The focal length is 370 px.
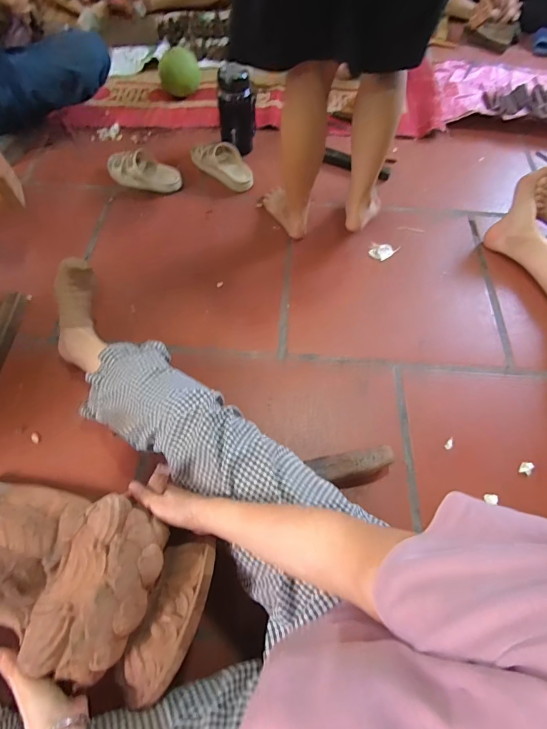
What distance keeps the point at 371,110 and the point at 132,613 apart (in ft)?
3.03

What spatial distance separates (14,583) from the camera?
0.45m

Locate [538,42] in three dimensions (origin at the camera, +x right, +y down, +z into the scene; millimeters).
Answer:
(1016, -1234, 1414)

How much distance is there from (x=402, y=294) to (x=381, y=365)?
0.21 m

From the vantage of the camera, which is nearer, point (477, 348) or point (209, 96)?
point (477, 348)

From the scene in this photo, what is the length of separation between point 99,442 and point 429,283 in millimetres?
836

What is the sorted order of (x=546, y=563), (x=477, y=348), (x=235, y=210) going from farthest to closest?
1. (x=235, y=210)
2. (x=477, y=348)
3. (x=546, y=563)

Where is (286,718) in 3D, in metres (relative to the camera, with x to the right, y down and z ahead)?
(0.009, 0.243, 0.254)

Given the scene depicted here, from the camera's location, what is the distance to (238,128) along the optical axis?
1.07 m

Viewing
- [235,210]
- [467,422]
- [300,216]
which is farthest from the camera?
[235,210]

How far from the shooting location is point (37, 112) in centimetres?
106.3

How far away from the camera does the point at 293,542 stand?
1.288 feet

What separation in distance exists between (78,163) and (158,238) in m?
0.44

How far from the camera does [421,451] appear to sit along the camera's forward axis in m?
0.74

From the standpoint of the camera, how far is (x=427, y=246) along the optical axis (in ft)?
3.17

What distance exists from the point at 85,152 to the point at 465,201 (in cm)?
115.7

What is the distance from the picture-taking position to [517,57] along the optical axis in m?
1.40

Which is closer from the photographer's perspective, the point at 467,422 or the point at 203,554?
the point at 203,554

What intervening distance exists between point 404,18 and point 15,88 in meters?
1.03

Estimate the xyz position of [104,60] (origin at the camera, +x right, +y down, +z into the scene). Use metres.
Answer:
(-0.466, -0.840, 1.018)

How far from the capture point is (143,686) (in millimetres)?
418

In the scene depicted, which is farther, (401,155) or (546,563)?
(401,155)

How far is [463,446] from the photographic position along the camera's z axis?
2.404ft
